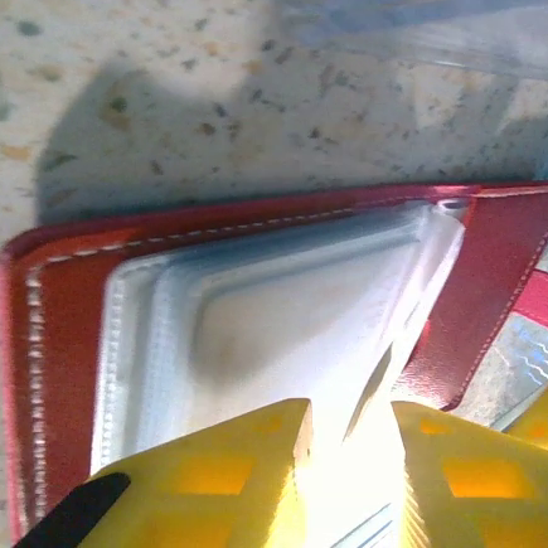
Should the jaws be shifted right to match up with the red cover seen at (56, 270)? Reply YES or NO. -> NO.
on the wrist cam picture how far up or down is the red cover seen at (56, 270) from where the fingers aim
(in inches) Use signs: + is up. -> +1.7
